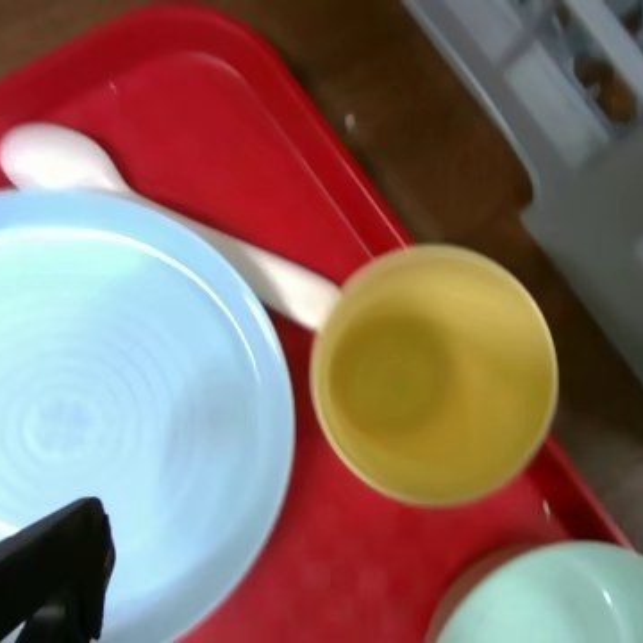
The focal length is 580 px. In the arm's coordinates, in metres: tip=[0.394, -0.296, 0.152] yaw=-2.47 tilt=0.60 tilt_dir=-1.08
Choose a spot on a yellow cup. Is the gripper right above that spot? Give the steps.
Yellow cup: pixel (433, 350)
Going straight down, the gripper lands at: (353, 475)
Error right in the picture ≈ 0.038 m
Error up in the picture ≈ 0.043 m
Picture right, in the arm's axes = (cos(yaw), sin(yaw)) = (cos(-2.47), sin(-2.47)) = (-0.783, -0.622)
Picture up, in the arm's axes = (-sin(yaw), cos(yaw)) = (0.622, -0.783)
Move = error right × picture right + error up × picture up = 0.038 × (-0.783, -0.622) + 0.043 × (0.622, -0.783) = (-0.003, -0.057) m
Target = tip + move = (0.394, -0.296) + (-0.003, -0.057) = (0.391, -0.353) m
Length of the move = √((-0.003)² + (-0.057)²) = 0.057 m
Lined up (within 0.02 m)? 0.057 ≥ 0.02, so no
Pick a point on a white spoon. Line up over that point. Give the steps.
White spoon: pixel (52, 159)
Going straight down, the gripper lands at: (353, 475)
Error right in the picture ≈ -0.119 m
Error up in the picture ≈ 0.117 m
Picture right, in the arm's axes = (cos(yaw), sin(yaw)) = (cos(-2.47), sin(-2.47)) = (-0.783, -0.622)
Picture up, in the arm's axes = (-sin(yaw), cos(yaw)) = (0.622, -0.783)
Move = error right × picture right + error up × picture up = -0.119 × (-0.783, -0.622) + 0.117 × (0.622, -0.783) = (0.166, -0.018) m
Target = tip + move = (0.394, -0.296) + (0.166, -0.018) = (0.560, -0.314) m
Length of the move = √(0.166² + (-0.018)²) = 0.167 m
Lined up before the move (within 0.02 m)? 0.167 ≥ 0.02, so no
